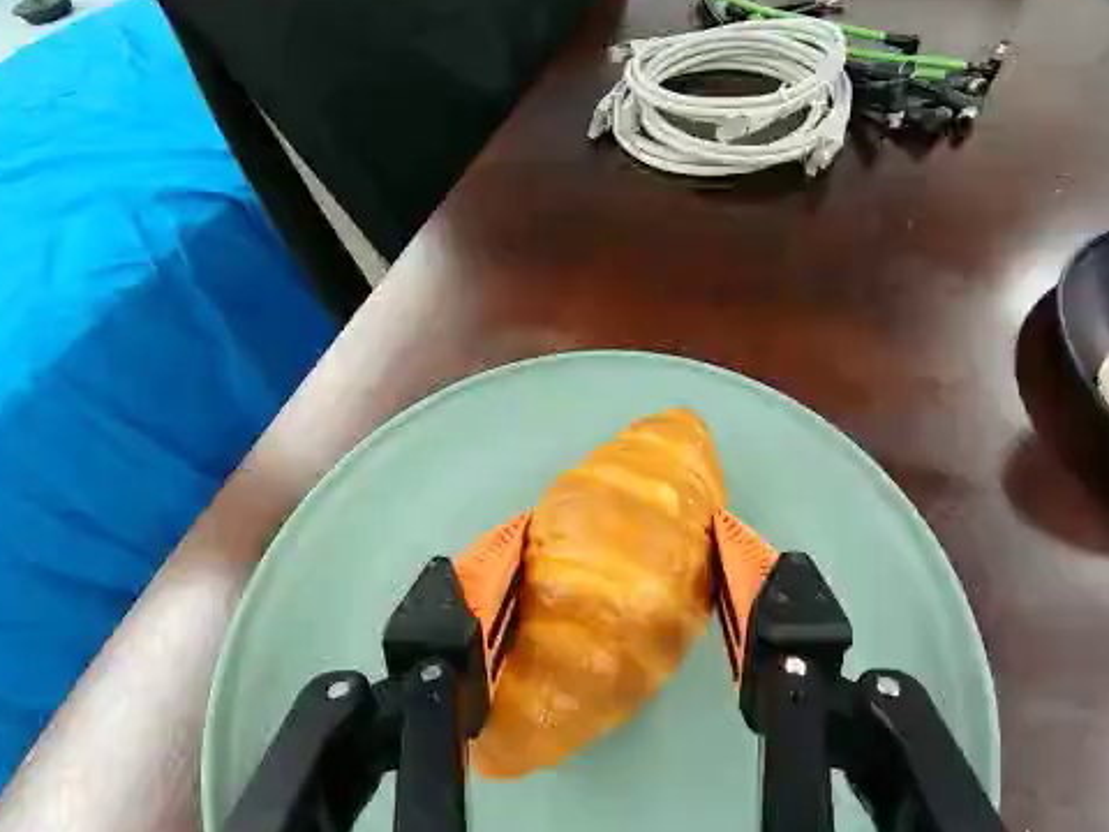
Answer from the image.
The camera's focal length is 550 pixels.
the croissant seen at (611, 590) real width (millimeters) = 58
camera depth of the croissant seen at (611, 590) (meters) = 0.153
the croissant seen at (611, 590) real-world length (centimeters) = 10.9
